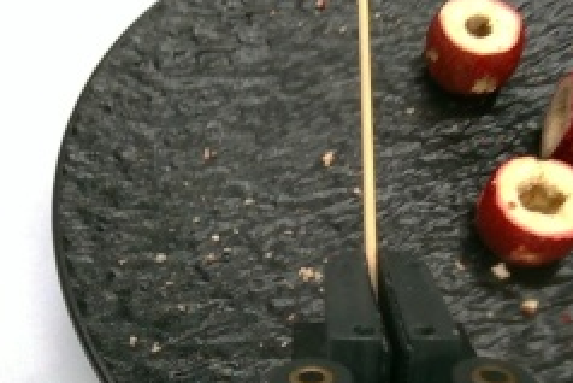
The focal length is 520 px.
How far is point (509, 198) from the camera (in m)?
0.14
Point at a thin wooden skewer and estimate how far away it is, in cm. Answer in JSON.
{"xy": [369, 128], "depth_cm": 15.7}
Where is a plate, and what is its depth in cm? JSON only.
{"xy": [205, 215], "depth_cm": 13.9}
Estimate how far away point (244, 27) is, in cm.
16.9
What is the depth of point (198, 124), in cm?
15.1
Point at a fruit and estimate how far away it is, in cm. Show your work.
Location: (475, 30)
Edge pixels: (430, 30), (519, 60)
Size in pixels = √((519 - 430)² + (60 - 30)²) = 94 px
Real size ≈ 2.9 cm
Depth = focal length × real size / size in pixels = 520 × 2.9 / 94 = 16.0 cm
